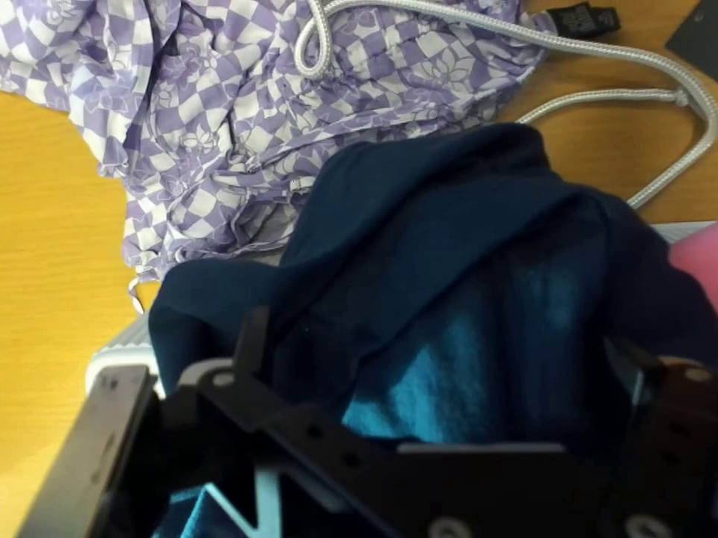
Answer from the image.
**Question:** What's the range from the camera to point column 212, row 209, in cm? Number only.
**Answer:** 32.4

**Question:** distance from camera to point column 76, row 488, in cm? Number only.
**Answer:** 8.2

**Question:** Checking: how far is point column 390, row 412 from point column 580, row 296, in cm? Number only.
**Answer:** 6.0

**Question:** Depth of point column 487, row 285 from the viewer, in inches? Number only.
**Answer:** 6.2

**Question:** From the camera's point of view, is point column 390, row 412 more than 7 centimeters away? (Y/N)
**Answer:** Y

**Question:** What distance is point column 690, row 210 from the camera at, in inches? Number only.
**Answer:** 13.2

